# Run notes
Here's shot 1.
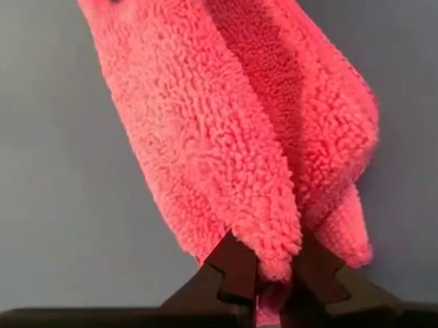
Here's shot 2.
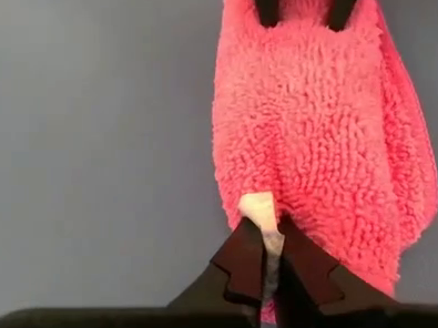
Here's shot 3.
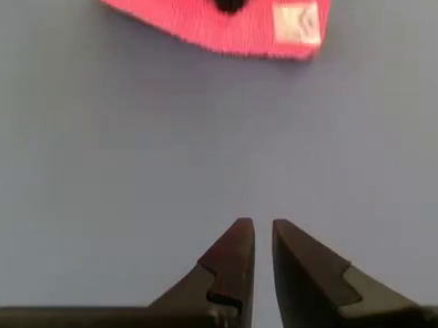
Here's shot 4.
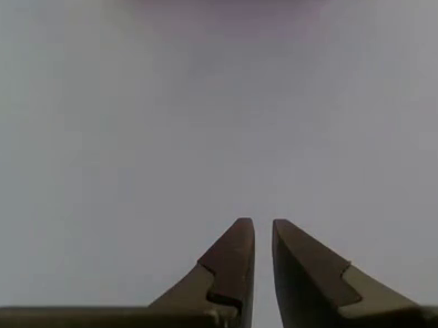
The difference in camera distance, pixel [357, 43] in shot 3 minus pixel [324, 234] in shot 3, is 0.06 m.
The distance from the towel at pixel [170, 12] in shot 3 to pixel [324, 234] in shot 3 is 0.15 m.
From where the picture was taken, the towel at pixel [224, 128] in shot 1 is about 0.10 m away.
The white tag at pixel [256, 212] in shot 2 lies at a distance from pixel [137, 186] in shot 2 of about 0.06 m.
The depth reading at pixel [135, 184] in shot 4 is 0.20 m.
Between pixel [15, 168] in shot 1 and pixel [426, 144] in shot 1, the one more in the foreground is pixel [426, 144] in shot 1.
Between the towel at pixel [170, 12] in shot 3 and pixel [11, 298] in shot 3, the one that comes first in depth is pixel [11, 298] in shot 3.
